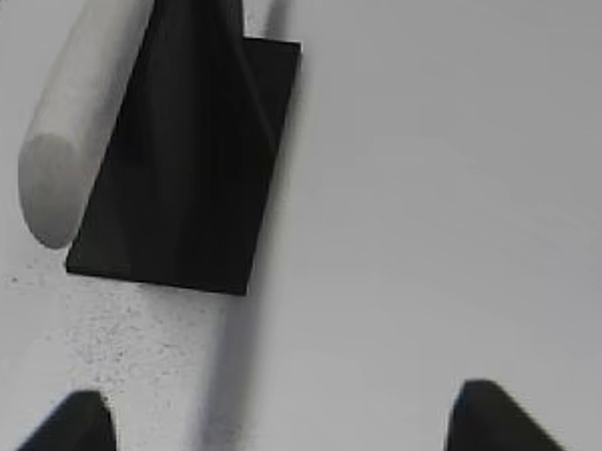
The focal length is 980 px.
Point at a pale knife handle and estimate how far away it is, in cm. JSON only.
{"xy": [79, 107], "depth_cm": 27.4}
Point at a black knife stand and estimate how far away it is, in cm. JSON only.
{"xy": [181, 187], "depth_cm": 39.9}
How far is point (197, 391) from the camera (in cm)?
38.7
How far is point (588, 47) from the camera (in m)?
0.509
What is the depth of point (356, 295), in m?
0.415
